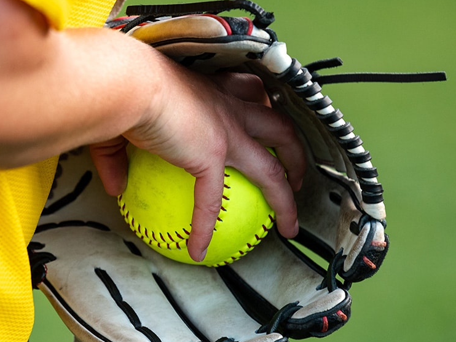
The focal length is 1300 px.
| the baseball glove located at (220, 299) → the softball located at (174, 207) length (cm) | 9.8 |
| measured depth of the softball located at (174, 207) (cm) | 78.4 |
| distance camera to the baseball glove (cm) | 85.0 |
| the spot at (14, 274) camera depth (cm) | 66.1 |
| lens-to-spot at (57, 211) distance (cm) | 90.3 |
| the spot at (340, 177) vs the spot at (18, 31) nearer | spot at (18, 31) |
